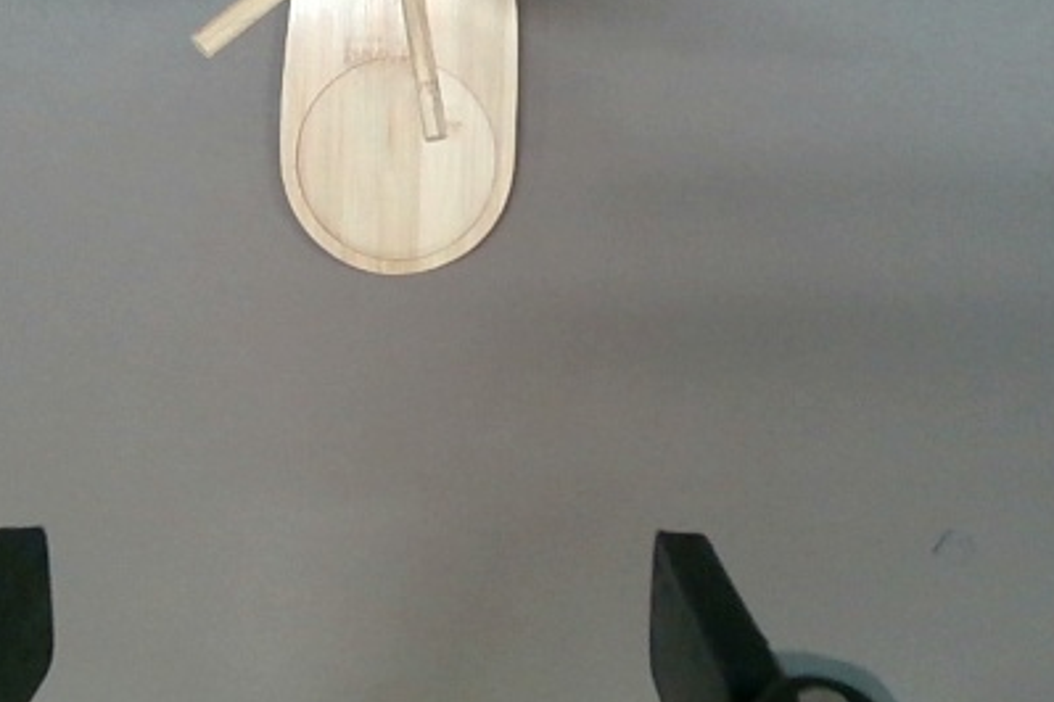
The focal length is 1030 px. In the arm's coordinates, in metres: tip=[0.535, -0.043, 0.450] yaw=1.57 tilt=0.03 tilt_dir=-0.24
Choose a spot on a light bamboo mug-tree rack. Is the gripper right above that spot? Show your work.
Light bamboo mug-tree rack: pixel (397, 130)
Where the gripper would land: (403, 225)
Offset right in the picture ~ -0.003 m
Offset up in the picture ~ 0.057 m
Picture right, in the arm's axes = (cos(yaw), sin(yaw)) = (cos(1.57), sin(1.57)) = (0.001, 1.000)
Picture up, in the arm's axes = (-sin(yaw), cos(yaw)) = (-1.000, 0.001)
Move = offset right * picture right + offset up * picture up = -0.003 * (0.001, 1.000) + 0.057 * (-1.000, 0.001) = (-0.057, -0.003) m
Goal = tip + move = (0.535, -0.043) + (-0.057, -0.003) = (0.478, -0.046) m
Length of the move = sqrt((-0.057)**2 + (-0.003)**2) = 0.057 m
Lined up (within 0.02 m)? 0.057 >= 0.02, so no
